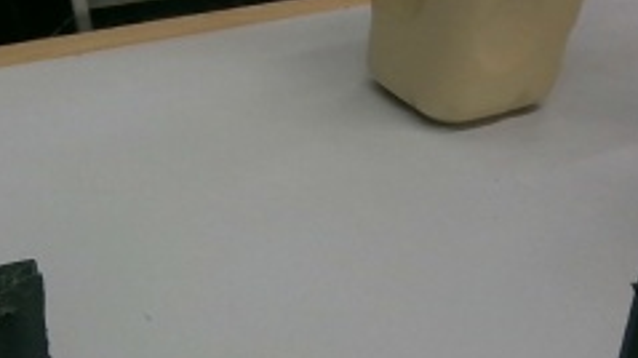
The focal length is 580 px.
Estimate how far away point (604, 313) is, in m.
0.20
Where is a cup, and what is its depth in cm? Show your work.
Location: (479, 30)
Edges: (369, 34), (569, 34)
Apparent span = 569 − 369 = 200 px
Real span ≈ 9.8 cm
Distance = focal length × real span ÷ apparent span = 580 × 9.8 ÷ 200 = 28.4 cm
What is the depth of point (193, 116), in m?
0.31
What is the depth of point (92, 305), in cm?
20.4
